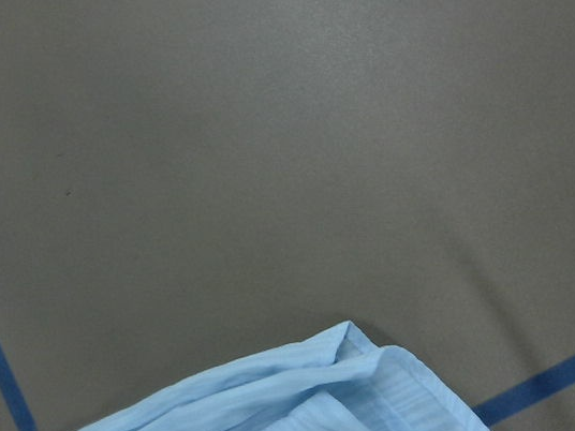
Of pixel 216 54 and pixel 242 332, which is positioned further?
pixel 216 54

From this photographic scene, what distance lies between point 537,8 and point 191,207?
7.29 inches

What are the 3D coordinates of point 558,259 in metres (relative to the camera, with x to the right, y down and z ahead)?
(0.115, 0.019, 0.213)

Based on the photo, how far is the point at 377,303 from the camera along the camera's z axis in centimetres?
22.4

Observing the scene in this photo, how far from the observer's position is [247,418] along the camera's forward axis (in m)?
0.22

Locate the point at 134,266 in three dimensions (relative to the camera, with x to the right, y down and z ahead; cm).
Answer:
(-7.6, 2.5, 24.4)

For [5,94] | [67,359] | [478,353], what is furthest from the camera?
[5,94]

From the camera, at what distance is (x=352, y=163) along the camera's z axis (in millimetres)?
235

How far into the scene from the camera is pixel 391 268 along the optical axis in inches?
8.86

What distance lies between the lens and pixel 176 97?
0.25 m

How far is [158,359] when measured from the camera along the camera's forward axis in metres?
0.23

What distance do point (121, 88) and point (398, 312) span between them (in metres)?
0.18

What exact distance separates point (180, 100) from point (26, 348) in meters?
0.15

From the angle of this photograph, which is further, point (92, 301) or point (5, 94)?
point (5, 94)

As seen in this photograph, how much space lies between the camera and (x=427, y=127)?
0.756 ft

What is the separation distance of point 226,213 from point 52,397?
0.13m

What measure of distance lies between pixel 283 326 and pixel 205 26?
156mm

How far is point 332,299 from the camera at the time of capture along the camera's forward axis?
227 millimetres

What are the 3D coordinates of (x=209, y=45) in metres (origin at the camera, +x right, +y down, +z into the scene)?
(-0.040, -0.086, 0.254)

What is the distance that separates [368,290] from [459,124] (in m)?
0.09

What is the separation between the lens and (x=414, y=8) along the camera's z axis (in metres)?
0.24

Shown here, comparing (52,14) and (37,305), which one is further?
(52,14)

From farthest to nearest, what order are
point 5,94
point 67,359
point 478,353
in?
point 5,94 → point 67,359 → point 478,353
